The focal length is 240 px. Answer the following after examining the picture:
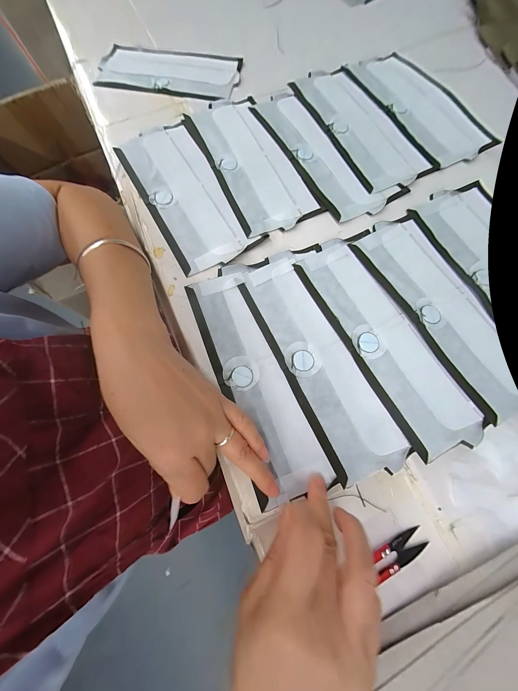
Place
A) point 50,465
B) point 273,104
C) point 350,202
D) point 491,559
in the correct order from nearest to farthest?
point 50,465, point 491,559, point 350,202, point 273,104

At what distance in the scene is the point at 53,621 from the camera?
0.154m

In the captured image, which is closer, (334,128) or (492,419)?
(492,419)

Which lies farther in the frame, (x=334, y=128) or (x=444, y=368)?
(x=334, y=128)

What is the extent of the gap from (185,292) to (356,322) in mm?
189

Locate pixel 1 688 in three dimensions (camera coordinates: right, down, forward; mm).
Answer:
(-148, 196, 135)

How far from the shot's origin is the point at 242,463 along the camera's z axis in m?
0.184

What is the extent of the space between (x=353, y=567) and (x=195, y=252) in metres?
0.310

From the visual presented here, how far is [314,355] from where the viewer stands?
0.793ft

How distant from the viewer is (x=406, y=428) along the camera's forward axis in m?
0.219

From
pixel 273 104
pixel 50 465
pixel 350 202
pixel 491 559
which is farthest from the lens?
pixel 273 104

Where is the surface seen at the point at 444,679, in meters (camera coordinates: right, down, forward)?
(0.142, 0.255, 0.180)

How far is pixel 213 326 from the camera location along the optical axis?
0.250m

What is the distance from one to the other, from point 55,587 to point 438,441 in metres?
0.315

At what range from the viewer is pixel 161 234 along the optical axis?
284mm

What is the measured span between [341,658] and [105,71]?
74.9cm

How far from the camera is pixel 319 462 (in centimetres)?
21.4

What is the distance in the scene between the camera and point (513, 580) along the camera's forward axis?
200 mm

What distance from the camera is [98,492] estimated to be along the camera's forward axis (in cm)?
19.9

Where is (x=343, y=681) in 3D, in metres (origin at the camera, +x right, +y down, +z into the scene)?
(0.045, 0.179, 0.126)

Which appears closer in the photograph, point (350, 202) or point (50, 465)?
point (50, 465)

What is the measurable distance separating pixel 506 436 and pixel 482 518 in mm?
83

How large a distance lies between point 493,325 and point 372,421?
0.169 meters
